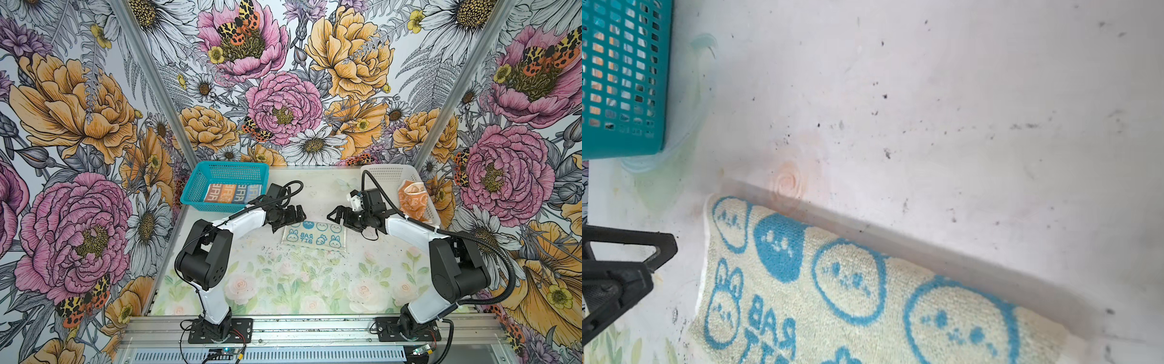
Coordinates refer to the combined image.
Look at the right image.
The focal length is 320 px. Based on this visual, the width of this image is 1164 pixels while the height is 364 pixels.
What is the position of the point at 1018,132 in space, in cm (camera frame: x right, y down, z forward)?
(6.2, -1.9, 15.3)

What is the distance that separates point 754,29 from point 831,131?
0.123 m

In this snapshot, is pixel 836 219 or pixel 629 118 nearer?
pixel 836 219

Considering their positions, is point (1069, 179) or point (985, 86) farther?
point (985, 86)

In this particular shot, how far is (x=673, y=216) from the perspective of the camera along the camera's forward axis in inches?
12.94

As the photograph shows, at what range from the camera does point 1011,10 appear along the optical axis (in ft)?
0.527

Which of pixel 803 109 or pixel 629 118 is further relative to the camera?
pixel 629 118

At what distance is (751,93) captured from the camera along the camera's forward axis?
264 mm

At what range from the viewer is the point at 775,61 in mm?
249

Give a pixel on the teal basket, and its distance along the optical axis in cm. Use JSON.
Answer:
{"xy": [594, 40], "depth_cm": 27.5}

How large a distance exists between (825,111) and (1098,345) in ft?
0.586

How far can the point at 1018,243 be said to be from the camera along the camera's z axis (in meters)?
0.149

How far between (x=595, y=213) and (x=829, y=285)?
0.546 meters

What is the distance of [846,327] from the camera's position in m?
0.175

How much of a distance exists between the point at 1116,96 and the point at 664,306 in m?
0.415

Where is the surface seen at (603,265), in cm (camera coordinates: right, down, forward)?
(-13.1, 3.7, 13.8)

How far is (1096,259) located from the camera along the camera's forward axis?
13.4 cm

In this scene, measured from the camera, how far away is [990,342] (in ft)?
0.442
